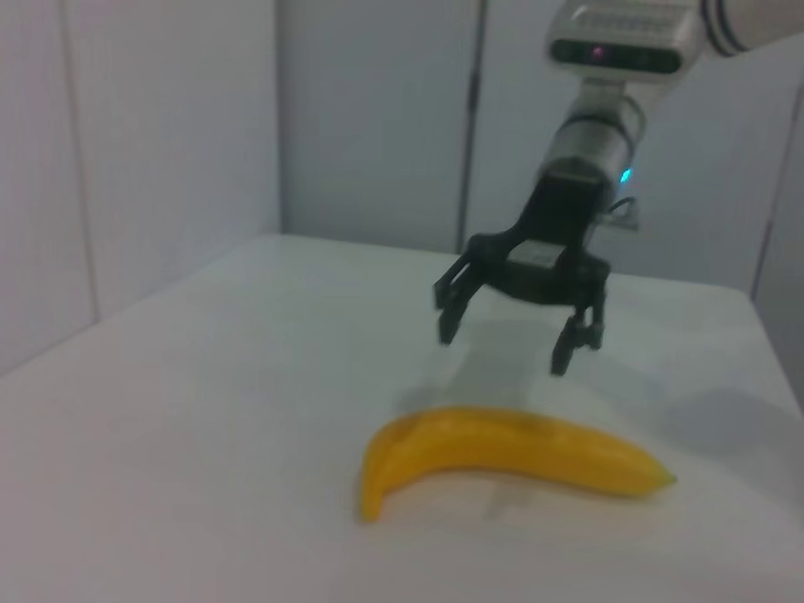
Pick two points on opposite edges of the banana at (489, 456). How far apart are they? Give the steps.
Actual size ≈ 17.3 cm
Edge pixels: (363, 468), (630, 444)
Apparent size = √((630 - 363)² + (468 - 444)²) = 268 px
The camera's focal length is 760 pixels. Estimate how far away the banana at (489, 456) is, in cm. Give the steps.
Depth = focal length · actual size / apparent size = 760 · 17.3 / 268 = 49.1 cm
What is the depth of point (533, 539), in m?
0.444
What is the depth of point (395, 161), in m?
1.014
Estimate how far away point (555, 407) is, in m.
0.591
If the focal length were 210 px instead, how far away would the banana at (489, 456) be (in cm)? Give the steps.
Depth = focal length · actual size / apparent size = 210 · 17.3 / 268 = 13.6 cm
